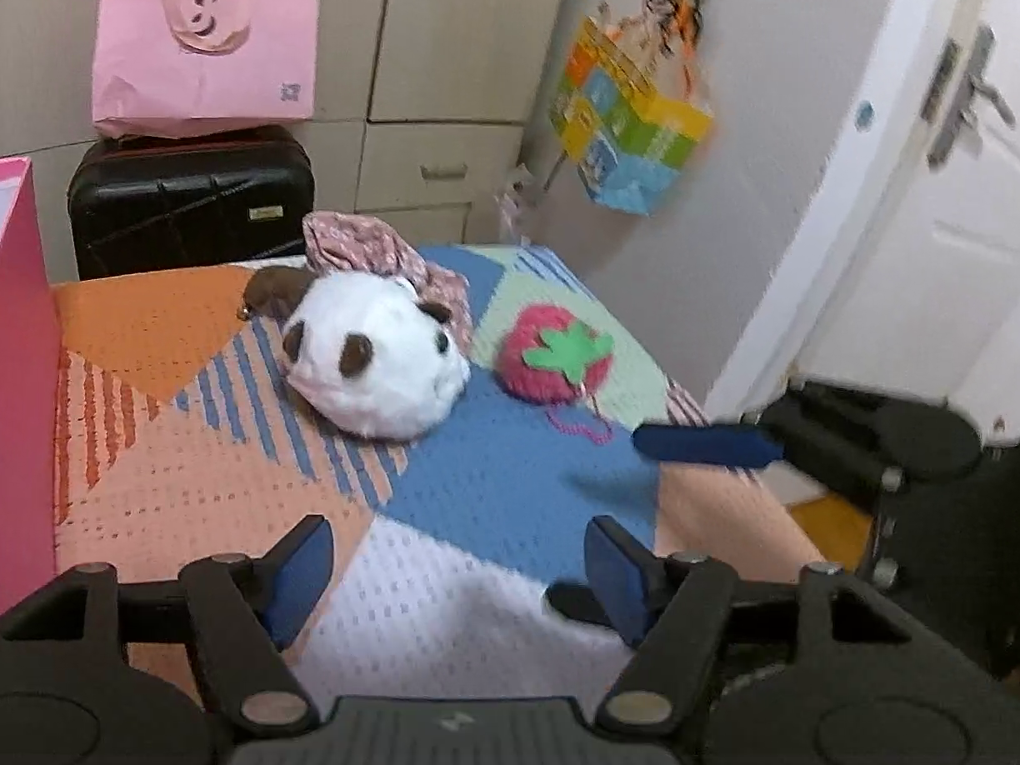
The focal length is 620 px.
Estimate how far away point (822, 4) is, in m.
0.562
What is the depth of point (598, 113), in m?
0.845
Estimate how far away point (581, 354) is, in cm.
32.7
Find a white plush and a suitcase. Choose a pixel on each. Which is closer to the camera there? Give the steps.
White plush: pixel (410, 385), depth ≈ 25.8 cm
Suitcase: pixel (151, 204), depth ≈ 73.7 cm
Comparison: 25.8 < 73.7
Closer: white plush
